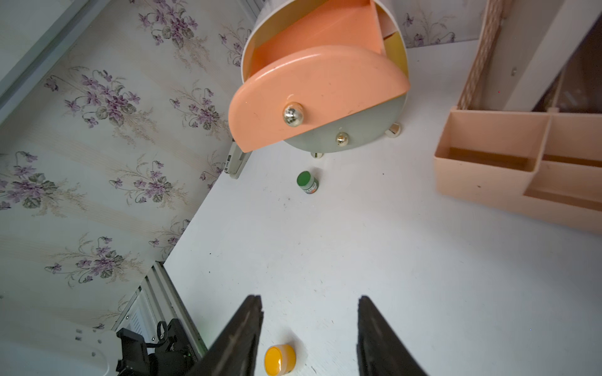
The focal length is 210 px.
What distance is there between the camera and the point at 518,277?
230 millimetres

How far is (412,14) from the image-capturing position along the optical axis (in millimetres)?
455

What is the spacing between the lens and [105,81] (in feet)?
1.494

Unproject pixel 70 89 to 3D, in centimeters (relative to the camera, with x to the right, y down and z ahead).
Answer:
(-46.8, -18.2, 42.4)

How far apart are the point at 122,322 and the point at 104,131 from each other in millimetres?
462

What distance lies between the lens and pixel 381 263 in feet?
1.003

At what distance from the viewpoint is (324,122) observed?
0.235 m

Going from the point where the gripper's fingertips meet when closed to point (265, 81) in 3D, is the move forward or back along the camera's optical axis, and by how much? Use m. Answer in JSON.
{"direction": "forward", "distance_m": 0.104}

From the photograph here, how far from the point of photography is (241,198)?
0.532 metres

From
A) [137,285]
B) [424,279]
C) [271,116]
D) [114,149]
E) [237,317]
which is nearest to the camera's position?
[237,317]

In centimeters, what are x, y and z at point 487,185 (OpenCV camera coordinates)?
(20.4, -0.1, 23.2)

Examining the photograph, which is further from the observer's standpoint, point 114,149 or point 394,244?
point 114,149

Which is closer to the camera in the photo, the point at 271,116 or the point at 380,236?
the point at 271,116

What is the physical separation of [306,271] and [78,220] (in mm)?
532

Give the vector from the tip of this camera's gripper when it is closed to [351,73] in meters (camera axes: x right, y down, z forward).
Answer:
(0.043, -0.145, 0.093)

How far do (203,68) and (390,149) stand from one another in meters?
0.534

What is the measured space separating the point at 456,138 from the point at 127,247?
747 millimetres

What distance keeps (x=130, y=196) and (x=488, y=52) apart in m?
0.774

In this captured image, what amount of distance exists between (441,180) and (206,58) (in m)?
0.628

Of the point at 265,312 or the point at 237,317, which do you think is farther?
the point at 265,312

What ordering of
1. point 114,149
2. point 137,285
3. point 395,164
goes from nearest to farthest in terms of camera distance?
point 395,164 → point 114,149 → point 137,285

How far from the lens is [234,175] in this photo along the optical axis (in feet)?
1.898

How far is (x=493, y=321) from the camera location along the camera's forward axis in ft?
0.739

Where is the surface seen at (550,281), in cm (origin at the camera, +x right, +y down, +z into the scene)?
(25.5, 9.2, 21.7)

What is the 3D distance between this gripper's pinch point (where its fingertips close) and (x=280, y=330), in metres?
0.297

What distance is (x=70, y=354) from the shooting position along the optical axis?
24.8 cm

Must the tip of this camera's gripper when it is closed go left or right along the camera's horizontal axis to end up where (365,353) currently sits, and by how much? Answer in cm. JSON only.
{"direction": "right", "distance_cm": 2.3}
